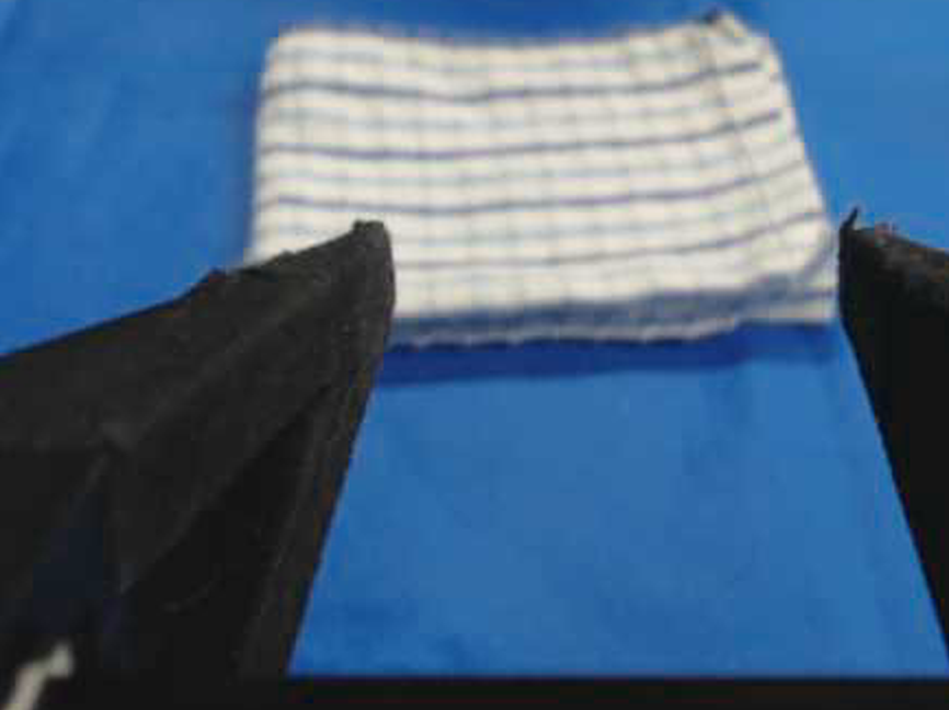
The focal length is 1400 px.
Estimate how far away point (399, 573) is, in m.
0.366
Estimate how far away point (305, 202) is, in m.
0.445
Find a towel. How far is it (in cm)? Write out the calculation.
Location: (590, 189)
Edge pixels: (255, 192), (811, 171)
Apparent size = sqrt((811 - 255)^2 + (192 - 171)^2) = 556 px
True size ≈ 18.1 cm
Depth = focal length * true size / apparent size = 1400 * 18.1 / 556 = 45.6 cm
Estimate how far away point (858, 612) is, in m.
0.362
